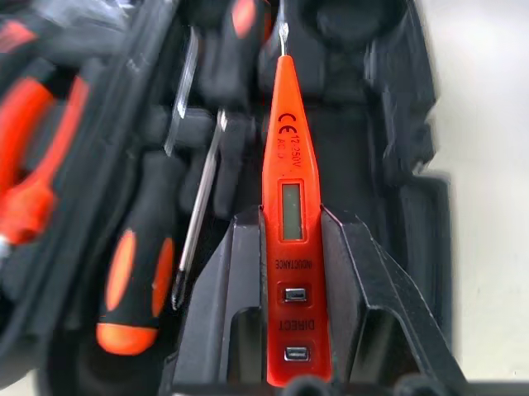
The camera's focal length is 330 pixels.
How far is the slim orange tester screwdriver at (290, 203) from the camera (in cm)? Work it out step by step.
True size ~ 1.6 cm
Endpoints: (262, 204), (319, 203)
Size in the image = sqrt((319 - 262)**2 + (204 - 203)**2) = 57 px
Depth = focal length * true size / size in the image = 330 * 1.6 / 57 = 9.3 cm
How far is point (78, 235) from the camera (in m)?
0.134
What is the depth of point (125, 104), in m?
0.163
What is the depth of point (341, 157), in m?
0.166
